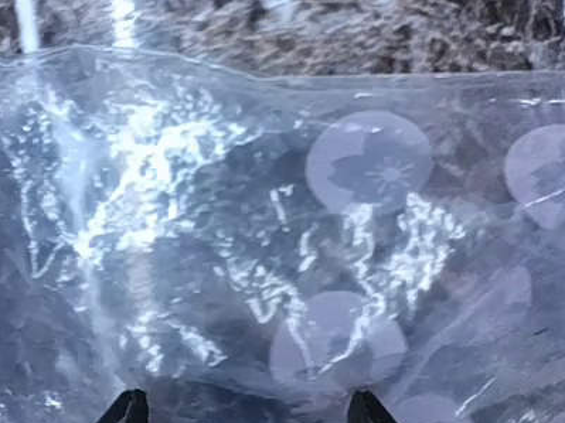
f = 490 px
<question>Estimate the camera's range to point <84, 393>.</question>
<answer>4.8in.</answer>
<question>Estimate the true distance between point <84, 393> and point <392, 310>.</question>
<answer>3.4in.</answer>
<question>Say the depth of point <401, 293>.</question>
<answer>4.4in.</answer>
